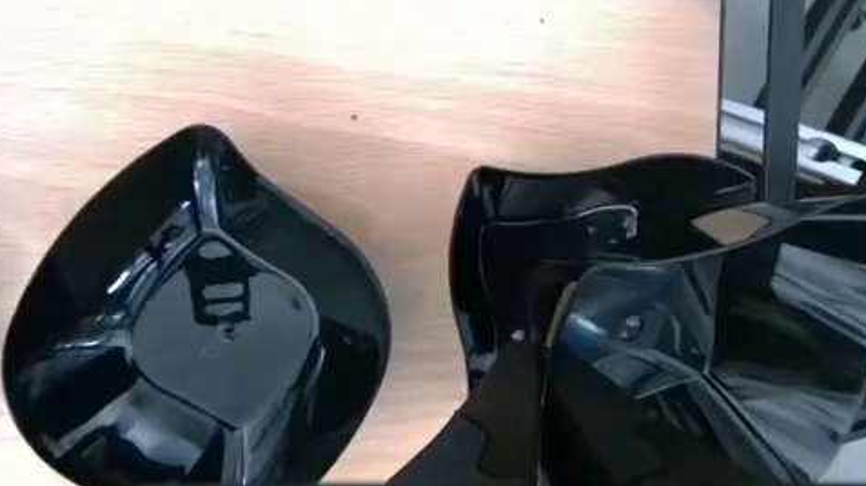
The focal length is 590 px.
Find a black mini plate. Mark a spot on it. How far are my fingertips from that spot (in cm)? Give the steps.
Where the fingertips would meet: at (540, 373), depth ≈ 11.0 cm
Black mini plate: at (196, 340), depth ≈ 14.5 cm
Forward = object depth - fingertip depth = 14.5 - 11.0 = 3.5 cm
Right of the fingertips ≈ -8.2 cm
Down from the fingertips ≈ -0.2 cm
Total distance = √(forward² + right² + down²) = √(3.5² + (-8.2)² + (-0.2)²) = 8.9 cm
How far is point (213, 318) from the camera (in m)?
0.145
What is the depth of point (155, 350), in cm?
14.3
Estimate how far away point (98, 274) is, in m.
0.137
